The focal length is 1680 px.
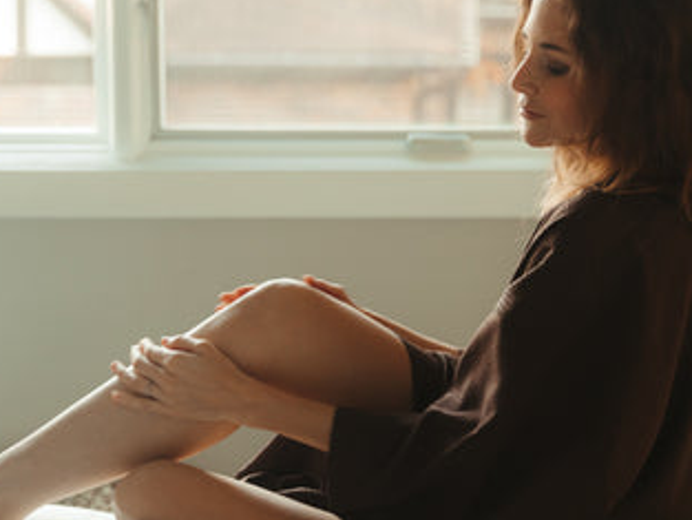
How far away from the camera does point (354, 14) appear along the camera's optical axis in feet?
10.9

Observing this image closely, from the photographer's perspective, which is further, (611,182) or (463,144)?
(463,144)

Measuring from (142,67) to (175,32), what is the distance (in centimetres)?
11

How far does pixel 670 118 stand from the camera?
185 cm

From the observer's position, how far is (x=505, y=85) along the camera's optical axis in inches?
133

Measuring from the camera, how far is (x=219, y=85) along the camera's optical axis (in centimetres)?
334

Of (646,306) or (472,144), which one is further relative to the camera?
(472,144)

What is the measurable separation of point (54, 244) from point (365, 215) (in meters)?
0.62

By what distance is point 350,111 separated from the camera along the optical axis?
3.37m

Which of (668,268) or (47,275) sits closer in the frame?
(668,268)

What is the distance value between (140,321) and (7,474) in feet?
4.39

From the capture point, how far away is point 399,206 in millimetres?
3243

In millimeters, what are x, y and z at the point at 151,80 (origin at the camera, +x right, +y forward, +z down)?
(-385, 3307, -354)

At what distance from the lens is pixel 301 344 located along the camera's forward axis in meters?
1.98

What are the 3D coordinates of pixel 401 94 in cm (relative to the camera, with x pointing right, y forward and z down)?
(11, 337, -33)

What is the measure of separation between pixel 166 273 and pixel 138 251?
71 mm

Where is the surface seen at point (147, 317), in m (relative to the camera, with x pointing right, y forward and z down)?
(-0.39, 3.32, 0.11)

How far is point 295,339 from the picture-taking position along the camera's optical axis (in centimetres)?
198

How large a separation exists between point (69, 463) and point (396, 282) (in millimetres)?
1405

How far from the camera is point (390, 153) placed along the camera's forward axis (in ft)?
11.0

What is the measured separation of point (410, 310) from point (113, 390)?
1.41 metres
